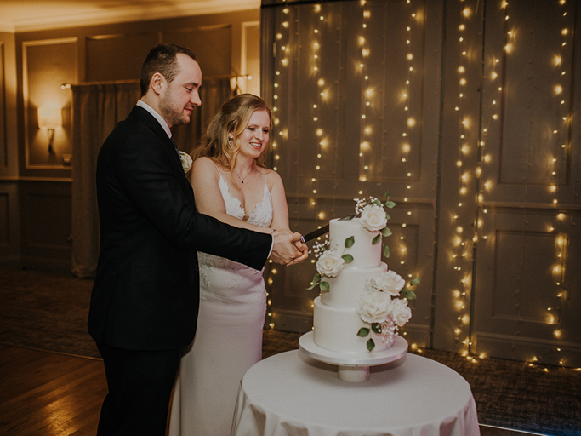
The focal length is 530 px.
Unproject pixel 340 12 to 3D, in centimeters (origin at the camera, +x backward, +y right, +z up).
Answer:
(-431, 41, 167)

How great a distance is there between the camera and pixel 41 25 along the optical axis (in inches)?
269

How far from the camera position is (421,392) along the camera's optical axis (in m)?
1.66

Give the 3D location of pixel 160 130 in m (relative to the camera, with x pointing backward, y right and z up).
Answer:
(-1.87, -0.46, 0.31)

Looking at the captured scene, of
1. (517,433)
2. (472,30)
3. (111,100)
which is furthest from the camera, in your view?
(111,100)

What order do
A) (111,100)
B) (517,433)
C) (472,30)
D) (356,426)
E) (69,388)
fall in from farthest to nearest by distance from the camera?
(111,100) > (472,30) > (69,388) > (517,433) > (356,426)

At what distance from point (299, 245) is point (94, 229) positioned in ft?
17.0

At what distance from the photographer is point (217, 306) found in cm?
230

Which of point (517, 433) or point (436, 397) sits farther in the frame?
point (517, 433)

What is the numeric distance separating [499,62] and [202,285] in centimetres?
284

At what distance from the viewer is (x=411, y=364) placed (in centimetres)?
192

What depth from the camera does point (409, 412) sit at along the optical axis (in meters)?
1.51

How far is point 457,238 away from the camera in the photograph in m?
4.07

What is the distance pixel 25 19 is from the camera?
6.82 meters

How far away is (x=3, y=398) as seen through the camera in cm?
316

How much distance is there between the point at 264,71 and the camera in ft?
14.9

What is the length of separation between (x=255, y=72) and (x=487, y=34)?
2506mm

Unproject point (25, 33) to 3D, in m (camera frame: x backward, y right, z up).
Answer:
(-6.93, -3.49, 2.42)

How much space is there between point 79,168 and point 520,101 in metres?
5.11

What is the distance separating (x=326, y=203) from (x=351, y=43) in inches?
51.6

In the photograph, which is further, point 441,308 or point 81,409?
point 441,308

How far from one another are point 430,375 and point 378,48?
306 cm

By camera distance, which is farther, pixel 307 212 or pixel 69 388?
pixel 307 212
